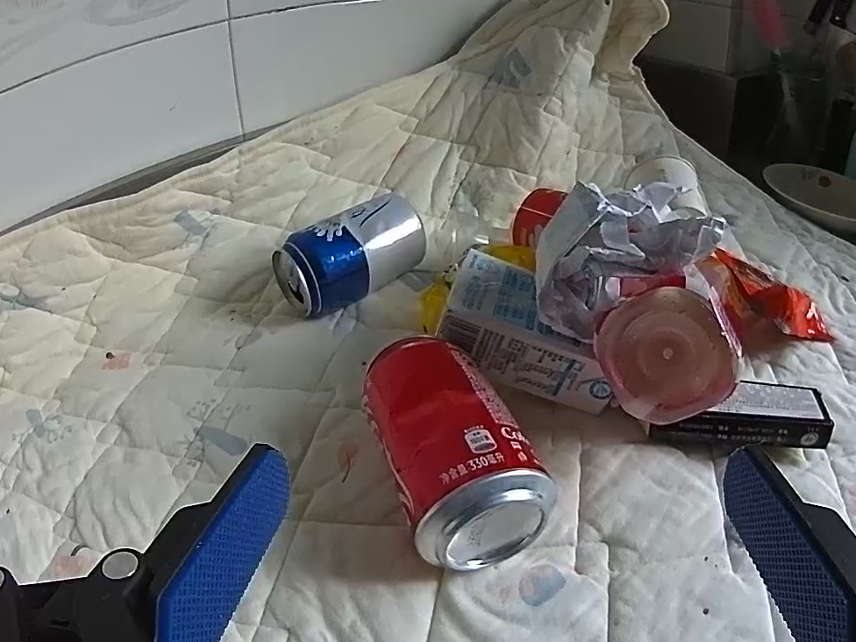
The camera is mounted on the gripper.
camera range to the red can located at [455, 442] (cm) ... 21
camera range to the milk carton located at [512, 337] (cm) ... 29
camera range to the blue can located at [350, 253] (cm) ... 37
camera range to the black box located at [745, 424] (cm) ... 27
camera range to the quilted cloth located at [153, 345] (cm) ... 35
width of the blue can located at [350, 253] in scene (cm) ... 6
